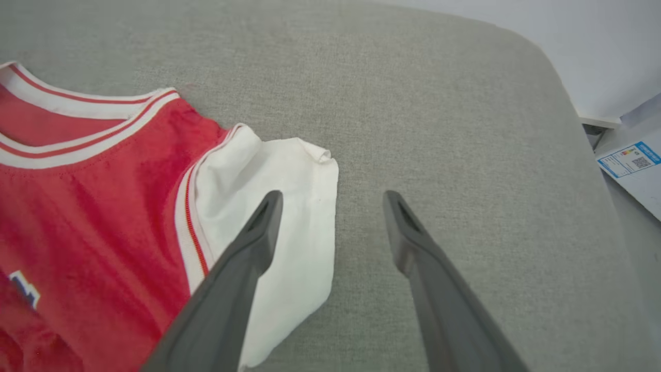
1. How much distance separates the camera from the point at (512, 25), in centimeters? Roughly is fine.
I'd estimate 46 centimeters.
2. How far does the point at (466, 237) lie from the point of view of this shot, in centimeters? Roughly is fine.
The depth is 18 centimeters.
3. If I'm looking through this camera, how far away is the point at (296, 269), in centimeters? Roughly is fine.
It's about 16 centimeters away.
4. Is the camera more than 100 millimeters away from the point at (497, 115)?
Yep.
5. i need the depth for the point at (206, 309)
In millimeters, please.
61 millimeters, roughly.
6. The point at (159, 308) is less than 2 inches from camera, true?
Nope.
